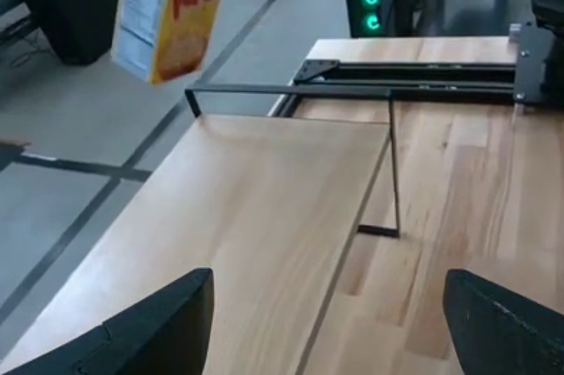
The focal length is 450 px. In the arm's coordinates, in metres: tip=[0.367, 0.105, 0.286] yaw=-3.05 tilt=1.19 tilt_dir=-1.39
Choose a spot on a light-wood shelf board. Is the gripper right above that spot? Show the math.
Light-wood shelf board: pixel (223, 238)
Going straight down, the gripper lands: below the picture
Gap right in the picture ≈ -0.095 m
Gap up in the picture ≈ 0.166 m
Picture right, in the arm's axes = (cos(yaw), sin(yaw)) = (cos(-3.05), sin(-3.05)) = (-0.996, -0.091)
Picture up, in the arm's axes = (-sin(yaw), cos(yaw)) = (0.091, -0.996)
Move = gap right · picture right + gap up · picture up = -0.095 · (-0.996, -0.091) + 0.166 · (0.091, -0.996) = (0.110, -0.157) m
Target = tip + move = (0.367, 0.105) + (0.110, -0.157) = (0.477, -0.052) m
Length of the move = √(0.110² + (-0.157)²) = 0.192 m
Lined up (within 0.02 m)? 0.192 ≥ 0.02, so no
